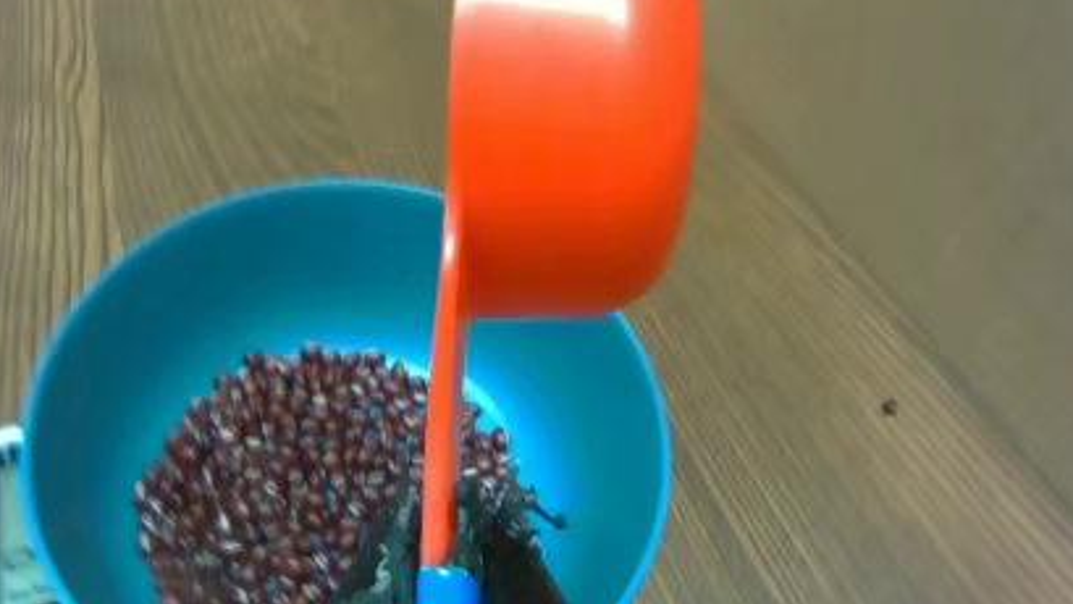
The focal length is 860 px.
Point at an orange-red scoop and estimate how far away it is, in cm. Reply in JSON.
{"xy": [573, 69], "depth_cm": 9.6}
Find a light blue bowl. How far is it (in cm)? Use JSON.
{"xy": [300, 263], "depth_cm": 29.4}
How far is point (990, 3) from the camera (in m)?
0.38
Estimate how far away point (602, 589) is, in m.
0.22
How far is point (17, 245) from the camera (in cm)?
37.3
